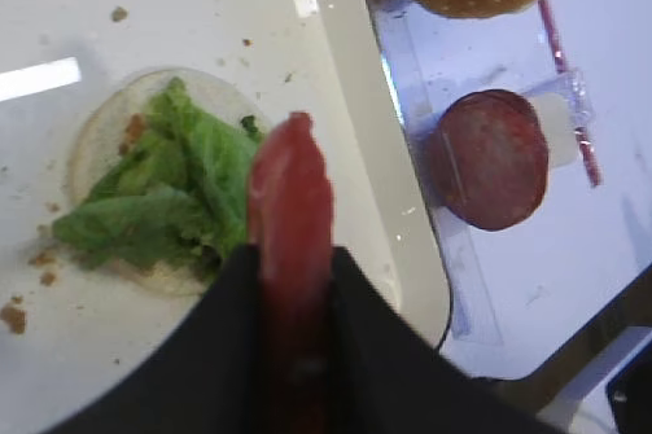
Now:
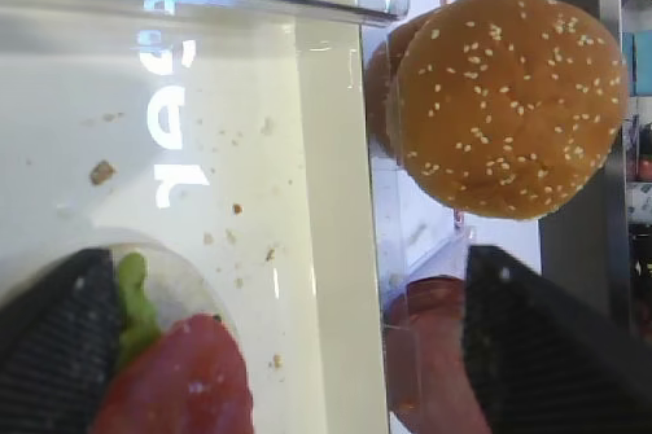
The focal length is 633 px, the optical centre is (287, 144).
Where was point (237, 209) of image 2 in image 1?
[247, 42]
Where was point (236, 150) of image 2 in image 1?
[238, 0]
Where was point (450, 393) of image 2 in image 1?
[482, 175]
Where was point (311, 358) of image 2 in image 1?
[354, 161]
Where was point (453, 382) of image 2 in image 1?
[482, 165]
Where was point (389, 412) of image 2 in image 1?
[434, 200]
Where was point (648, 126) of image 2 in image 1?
out of view
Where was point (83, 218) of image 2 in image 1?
[110, 42]
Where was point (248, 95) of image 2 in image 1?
out of view
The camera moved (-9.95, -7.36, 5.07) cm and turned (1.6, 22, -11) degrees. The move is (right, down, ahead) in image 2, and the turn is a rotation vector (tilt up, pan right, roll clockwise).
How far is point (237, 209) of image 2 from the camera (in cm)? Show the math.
Same point in image 1: (247, 42)
Lens distortion: small
Corrected for the turn = (247, 42) rotated by (-1.6, -22, 11) degrees = (8, 20)
Shift in x = 8 - 237 = -229 px
Pixels from centre = 8 - 287 = -279 px
Depth = (focal length * move right - pixels from centre * move ahead) / shift = (633 * (-9.95) - (-279) * 5.07) / (-229) = (-6298.35 - (-1414.53)) / (-229) = -4883.82 / (-229) = 21.3 cm
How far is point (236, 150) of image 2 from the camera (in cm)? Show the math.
Same point in image 1: (238, 0)
Lens distortion: small
Corrected for the turn = (238, 0) rotated by (-1.6, -22, 11) degrees = (7, -27)
Shift in x = 7 - 236 = -229 px
Pixels from centre = 7 - 287 = -280 px
Depth = (focal length * move right - pixels from centre * move ahead) / shift = (633 * (-9.95) - (-280) * 5.07) / (-229) = (-6298.35 - (-1419.6)) / (-229) = -4878.75 / (-229) = 21.3 cm
